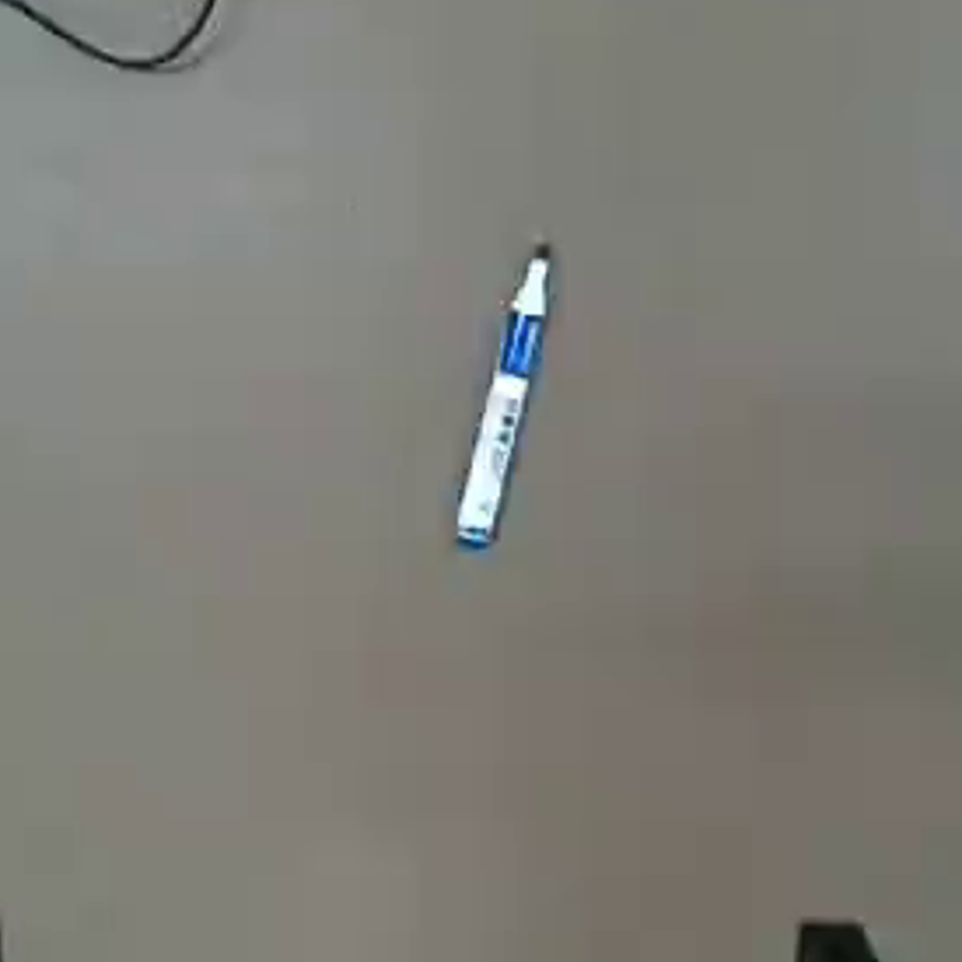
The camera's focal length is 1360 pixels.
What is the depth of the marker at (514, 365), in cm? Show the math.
Actual span ≈ 13.8 cm
Endpoints: (470, 548), (544, 245)
Span in pixels = √((544 − 470)² + (548 − 245)²) = 312 px
Distance from the camera = focal length × actual span / span in pixels = 1360 × 13.8 / 312 = 60.2 cm
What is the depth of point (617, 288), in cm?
59.4
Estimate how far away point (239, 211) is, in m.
0.60
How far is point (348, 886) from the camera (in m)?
0.65
